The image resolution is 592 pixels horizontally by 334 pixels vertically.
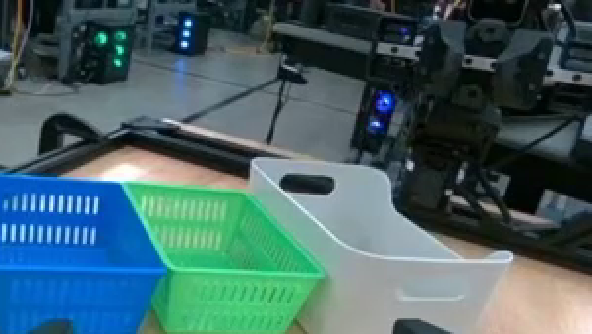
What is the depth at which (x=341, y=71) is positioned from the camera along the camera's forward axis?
126.4 cm

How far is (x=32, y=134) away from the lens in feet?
11.128

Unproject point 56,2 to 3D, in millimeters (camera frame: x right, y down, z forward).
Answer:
(-1854, -1279, 4804)

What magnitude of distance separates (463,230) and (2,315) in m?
0.531

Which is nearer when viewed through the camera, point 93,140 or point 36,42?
point 93,140

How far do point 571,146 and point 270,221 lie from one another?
0.660 metres

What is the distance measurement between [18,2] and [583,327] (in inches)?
183.10

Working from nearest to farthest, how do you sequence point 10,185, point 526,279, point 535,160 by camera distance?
point 10,185, point 526,279, point 535,160

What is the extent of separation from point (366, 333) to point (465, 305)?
7.4cm

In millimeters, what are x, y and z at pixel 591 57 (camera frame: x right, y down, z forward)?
(227, -84, 565)

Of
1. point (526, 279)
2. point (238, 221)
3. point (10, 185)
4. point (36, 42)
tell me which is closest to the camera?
point (10, 185)

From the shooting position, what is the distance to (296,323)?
46.8 cm

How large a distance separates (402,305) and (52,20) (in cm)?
496.8

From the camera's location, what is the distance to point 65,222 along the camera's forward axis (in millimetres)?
472

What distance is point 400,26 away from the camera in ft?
1.998

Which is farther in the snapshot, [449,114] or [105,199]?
[449,114]

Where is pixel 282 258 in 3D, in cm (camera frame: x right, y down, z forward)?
(-1.1, 6.7, 46.8)

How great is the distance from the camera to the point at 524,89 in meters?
0.549

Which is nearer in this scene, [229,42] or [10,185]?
[10,185]

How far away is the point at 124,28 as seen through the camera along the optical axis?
4962 mm

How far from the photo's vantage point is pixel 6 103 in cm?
385.1

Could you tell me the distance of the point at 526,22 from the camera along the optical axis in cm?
59.1

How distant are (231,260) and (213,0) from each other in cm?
509.9
